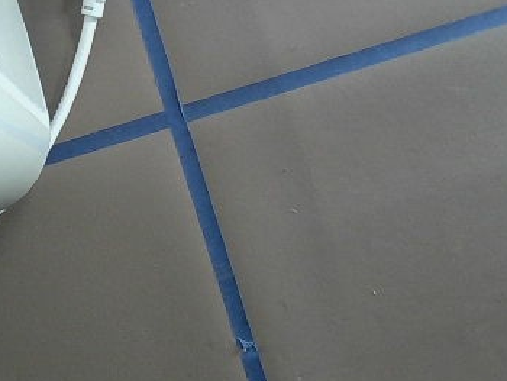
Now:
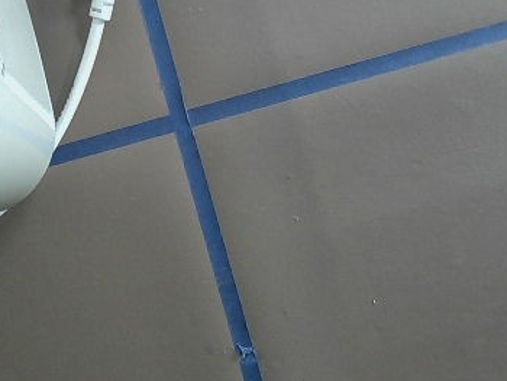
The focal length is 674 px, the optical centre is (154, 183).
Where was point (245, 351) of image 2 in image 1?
[246, 345]
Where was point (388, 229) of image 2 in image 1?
[386, 219]
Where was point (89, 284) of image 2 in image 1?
[88, 282]
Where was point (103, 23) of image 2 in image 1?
[95, 21]
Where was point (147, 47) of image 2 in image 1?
[139, 43]
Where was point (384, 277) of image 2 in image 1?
[383, 267]
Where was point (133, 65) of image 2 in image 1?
[127, 62]
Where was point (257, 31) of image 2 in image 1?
[249, 24]
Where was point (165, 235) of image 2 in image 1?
[163, 231]
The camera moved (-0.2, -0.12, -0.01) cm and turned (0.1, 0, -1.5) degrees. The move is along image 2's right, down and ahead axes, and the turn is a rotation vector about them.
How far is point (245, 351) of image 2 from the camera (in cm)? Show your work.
Same point in image 1: (246, 345)
Lens distortion: small
Corrected for the turn = (246, 345) rotated by (-0.1, 0, 1.5) degrees = (242, 349)
Shift in x = 242 − 245 = -3 px, too small to triangulate
Depth by eye ≈ 37.2 cm
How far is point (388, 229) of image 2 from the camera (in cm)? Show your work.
Same point in image 1: (386, 219)
Lens distortion: small
Corrected for the turn = (386, 219) rotated by (-0.1, 0, 1.5) degrees = (385, 226)
Shift in x = 385 − 388 = -3 px, too small to triangulate
Depth by eye ≈ 37.2 cm
